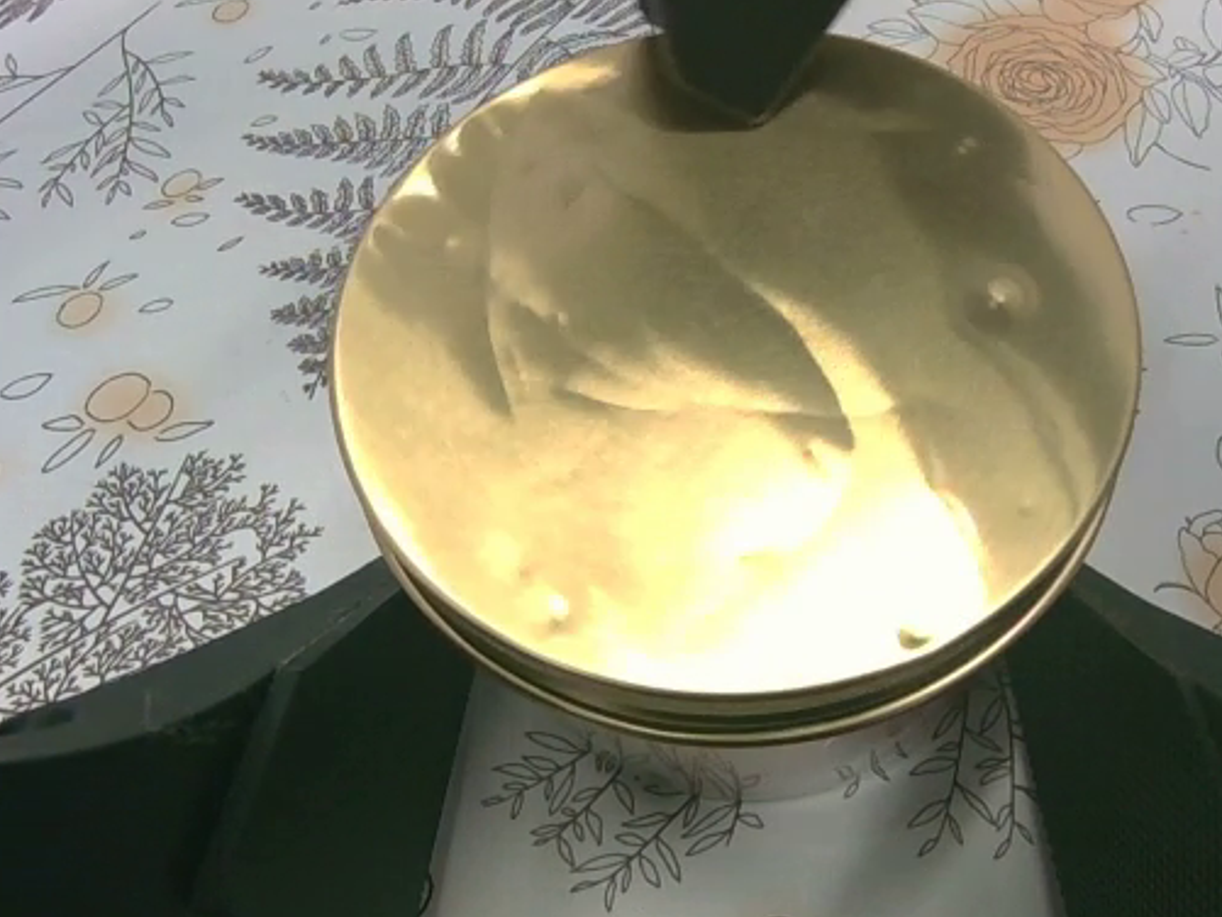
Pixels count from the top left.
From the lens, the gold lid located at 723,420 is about 8.9 centimeters away.
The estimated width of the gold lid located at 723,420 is 7.7 centimeters.
